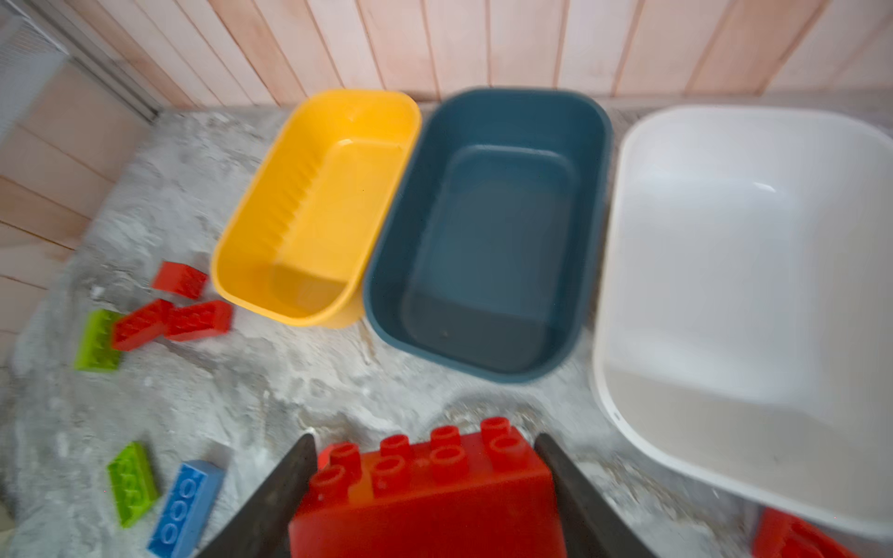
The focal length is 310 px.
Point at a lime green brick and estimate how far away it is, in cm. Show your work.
Position in the image: (135, 491)
Opposite edges: (124, 448), (141, 516)
Size in pixels = √((141 − 124)² + (516 − 448)²) = 70 px
Real size ≈ 6.5 cm
Depth = focal length × real size ÷ size in pixels = 310 × 6.5 ÷ 70 = 28.8 cm
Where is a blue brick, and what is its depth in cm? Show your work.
Position in the image: (190, 496)
Opposite edges: (166, 502), (206, 519)
Size in pixels = √((206 − 166)² + (519 − 502)²) = 43 px
Real size ≈ 3.7 cm
Depth = focal length × real size ÷ size in pixels = 310 × 3.7 ÷ 43 = 26.7 cm
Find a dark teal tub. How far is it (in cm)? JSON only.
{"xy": [488, 254], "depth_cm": 30.4}
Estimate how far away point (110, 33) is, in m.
0.479
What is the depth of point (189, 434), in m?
0.316
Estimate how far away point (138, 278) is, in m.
0.418
